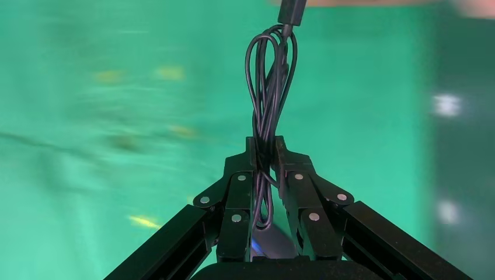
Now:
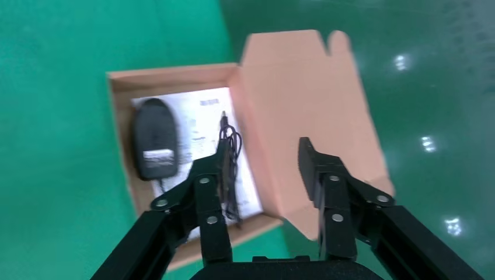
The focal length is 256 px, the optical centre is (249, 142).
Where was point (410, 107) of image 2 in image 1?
out of view
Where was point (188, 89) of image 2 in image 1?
out of view
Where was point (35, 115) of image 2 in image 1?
out of view
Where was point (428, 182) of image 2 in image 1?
out of view
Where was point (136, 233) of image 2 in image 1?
on the gripper
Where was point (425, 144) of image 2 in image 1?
out of view
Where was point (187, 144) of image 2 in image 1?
out of view
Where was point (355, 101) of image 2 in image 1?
out of view
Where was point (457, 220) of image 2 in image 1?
out of view
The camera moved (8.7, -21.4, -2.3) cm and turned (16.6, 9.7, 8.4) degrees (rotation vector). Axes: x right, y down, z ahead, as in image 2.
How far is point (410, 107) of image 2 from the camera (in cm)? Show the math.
Same point in image 1: out of view, so can't triangulate
Depth ≈ 57.6 cm
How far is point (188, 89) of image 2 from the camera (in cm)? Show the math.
Same point in image 1: out of view, so can't triangulate
Depth ≈ 39.2 cm
